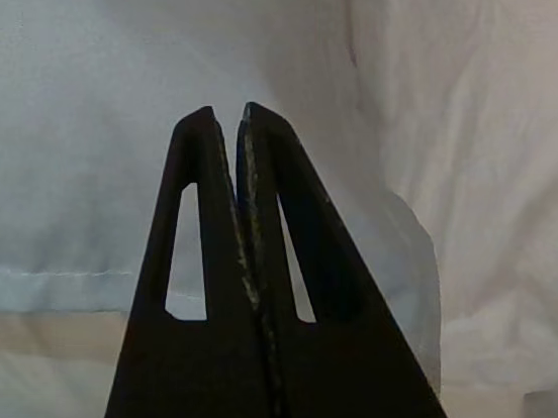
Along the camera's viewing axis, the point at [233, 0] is 19.4 cm out.
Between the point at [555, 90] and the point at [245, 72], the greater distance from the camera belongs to the point at [555, 90].
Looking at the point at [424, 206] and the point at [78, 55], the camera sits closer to the point at [78, 55].
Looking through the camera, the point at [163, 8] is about 18.5 cm away.
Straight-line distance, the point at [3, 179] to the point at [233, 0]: 8.8 cm.
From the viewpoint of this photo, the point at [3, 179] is 18.8 cm away.
